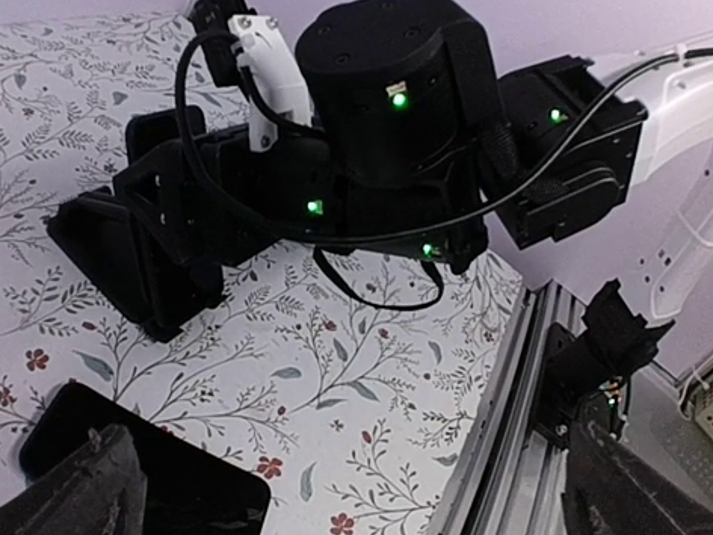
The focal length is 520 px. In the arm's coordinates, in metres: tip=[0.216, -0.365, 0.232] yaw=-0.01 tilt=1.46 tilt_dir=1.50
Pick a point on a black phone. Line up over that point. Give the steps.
Black phone: pixel (207, 505)
Where the gripper would land: below the image
Error right in the image ≈ 0.019 m
Error up in the image ≈ 0.071 m
Image right, in the arm's axes = (cos(yaw), sin(yaw)) = (cos(-0.01), sin(-0.01)) = (1.000, -0.010)
Image up, in the arm's axes = (-sin(yaw), cos(yaw)) = (0.010, 1.000)
Move = error right · image right + error up · image up = 0.019 · (1.000, -0.010) + 0.071 · (0.010, 1.000) = (0.020, 0.071) m
Goal = tip + move = (0.216, -0.365) + (0.020, 0.071) = (0.236, -0.294) m
Distance to move = √(0.020² + 0.071²) = 0.074 m
Lined up before the move (within 0.02 m)? 0.074 ≥ 0.02, so no
